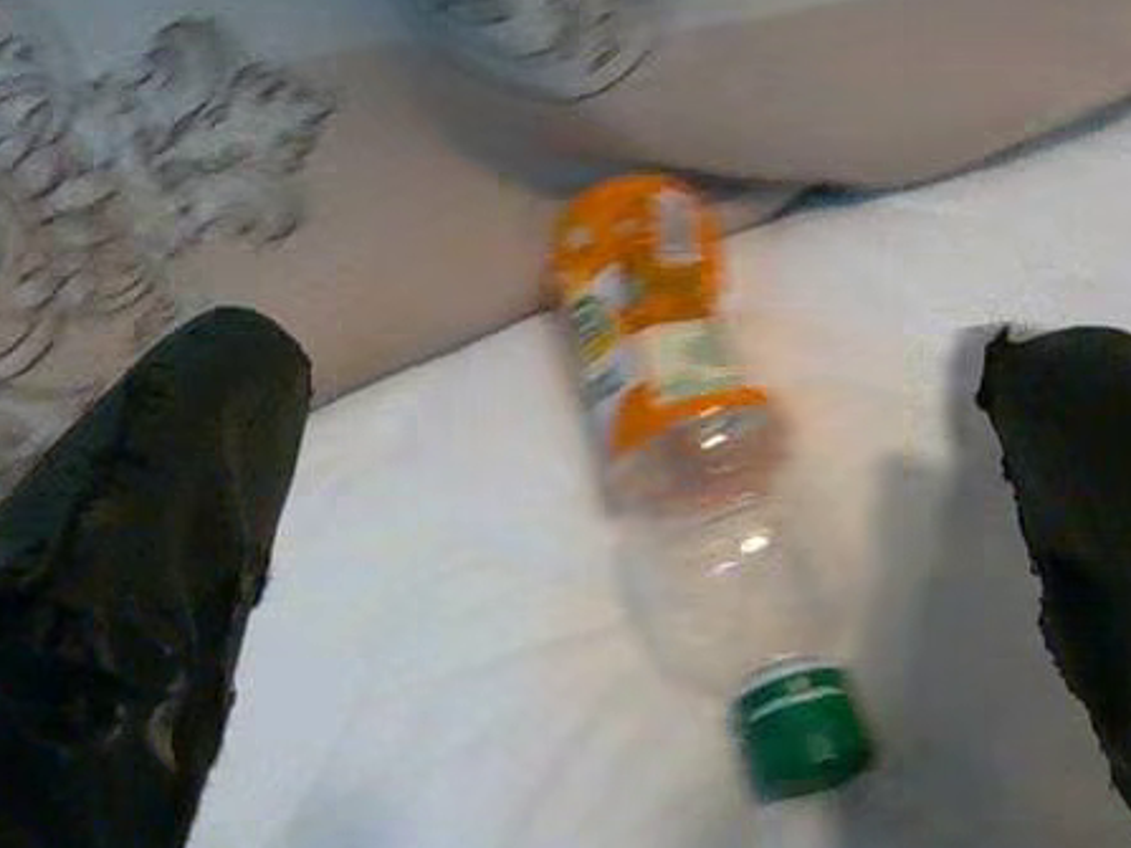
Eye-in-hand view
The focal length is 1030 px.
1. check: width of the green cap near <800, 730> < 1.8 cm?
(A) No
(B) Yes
A
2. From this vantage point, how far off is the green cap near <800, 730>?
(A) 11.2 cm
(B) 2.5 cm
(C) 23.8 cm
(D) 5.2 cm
C
